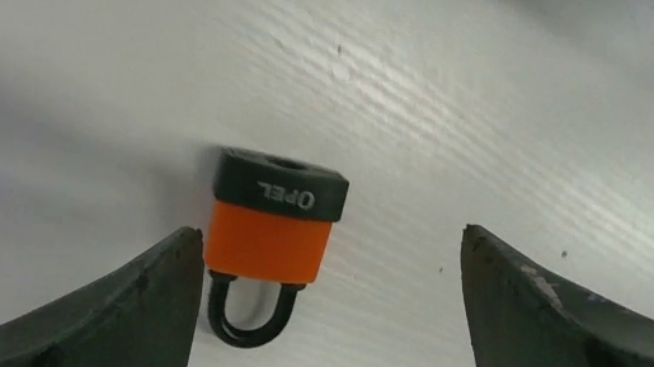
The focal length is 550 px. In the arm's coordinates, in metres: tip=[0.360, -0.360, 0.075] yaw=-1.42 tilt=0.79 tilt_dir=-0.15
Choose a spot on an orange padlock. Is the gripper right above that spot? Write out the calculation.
Orange padlock: pixel (278, 194)
Going straight down, the gripper lands at: (298, 203)
Gap right in the picture ≈ -0.007 m
Gap up in the picture ≈ 0.004 m
Picture right, in the arm's axes = (cos(yaw), sin(yaw)) = (cos(-1.42), sin(-1.42)) = (0.150, -0.989)
Picture up, in the arm's axes = (-sin(yaw), cos(yaw)) = (0.989, 0.150)
Move = gap right · picture right + gap up · picture up = -0.007 · (0.150, -0.989) + 0.004 · (0.989, 0.150) = (0.003, 0.008) m
Target = tip + move = (0.360, -0.360) + (0.003, 0.008) = (0.363, -0.352) m
Distance to move = √(0.003² + 0.008²) = 0.009 m
Lined up (within 0.02 m)? 0.009 < 0.02, so yes
